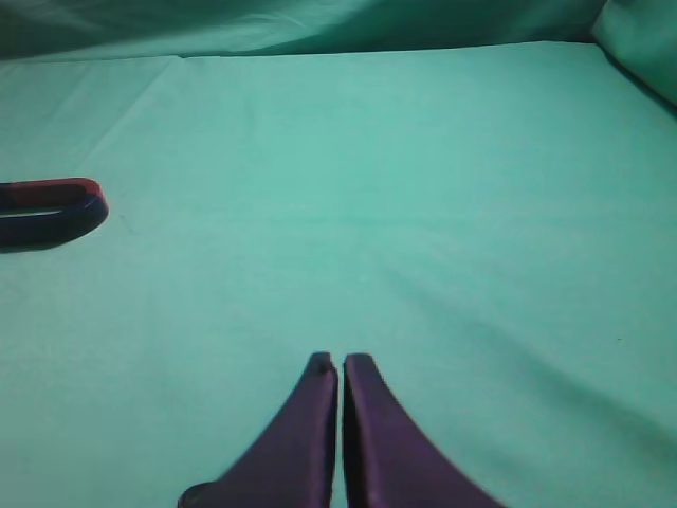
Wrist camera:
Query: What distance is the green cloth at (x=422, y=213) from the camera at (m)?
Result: 0.39 m or so.
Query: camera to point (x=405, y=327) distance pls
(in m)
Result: It's about 0.30 m away.
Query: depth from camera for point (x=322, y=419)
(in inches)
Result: 3 in, roughly.
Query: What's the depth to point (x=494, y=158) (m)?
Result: Looks like 0.44 m.
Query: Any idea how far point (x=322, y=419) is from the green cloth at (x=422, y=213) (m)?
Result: My estimate is 0.31 m.
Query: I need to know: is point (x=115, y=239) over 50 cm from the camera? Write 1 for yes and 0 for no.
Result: 0
